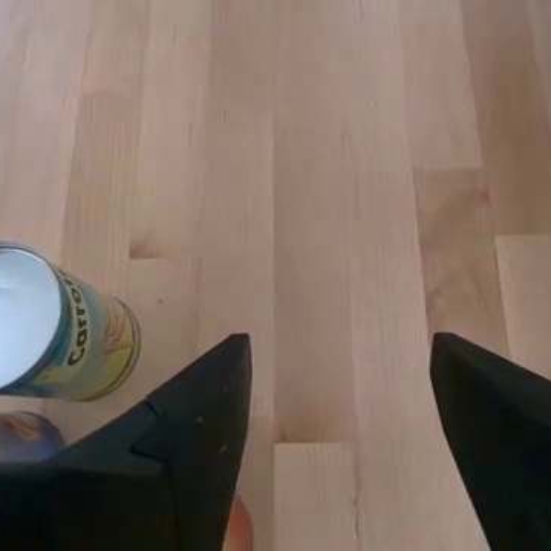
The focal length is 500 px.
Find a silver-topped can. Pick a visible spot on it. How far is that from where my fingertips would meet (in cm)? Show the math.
Where the fingertips would meet: pixel (349, 356), depth ≈ 10.9 cm
Silver-topped can: pixel (19, 334), depth ≈ 21.4 cm
Ahead = object depth - fingertip depth = 21.4 - 10.9 = 10.5 cm
Right of the fingertips ≈ -13.3 cm
Down from the fingertips ≈ 0.8 cm
Total distance = sqrt(ahead^2 + right^2 + down^2) = sqrt(10.5^2 + (-13.3)^2 + 0.8^2) = 17.0 cm
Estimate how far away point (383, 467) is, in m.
0.280
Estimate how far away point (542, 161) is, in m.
0.329
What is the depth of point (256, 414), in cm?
29.1
